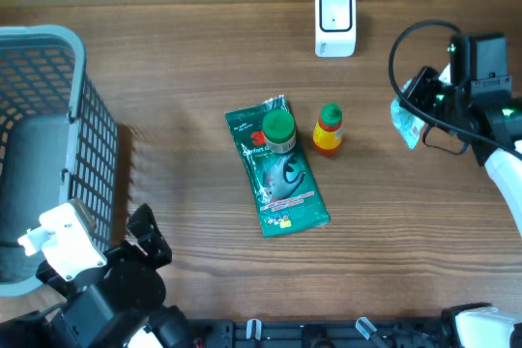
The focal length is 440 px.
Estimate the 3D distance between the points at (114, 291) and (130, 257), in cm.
11.4
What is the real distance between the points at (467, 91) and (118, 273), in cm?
46.2
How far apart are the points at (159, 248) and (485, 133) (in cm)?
39.3
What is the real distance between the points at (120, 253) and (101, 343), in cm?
10.9
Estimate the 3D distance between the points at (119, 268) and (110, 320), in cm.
5.0
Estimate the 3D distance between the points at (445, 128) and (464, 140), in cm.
15.9
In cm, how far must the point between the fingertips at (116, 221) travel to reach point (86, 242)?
4.6
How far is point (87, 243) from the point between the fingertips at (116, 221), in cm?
4.7
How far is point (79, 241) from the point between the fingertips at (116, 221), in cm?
5.0
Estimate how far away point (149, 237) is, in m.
0.509
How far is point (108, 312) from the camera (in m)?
0.364
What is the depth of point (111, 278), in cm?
38.7
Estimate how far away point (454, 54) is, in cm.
54.0
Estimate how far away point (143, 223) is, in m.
0.500
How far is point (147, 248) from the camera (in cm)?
51.5
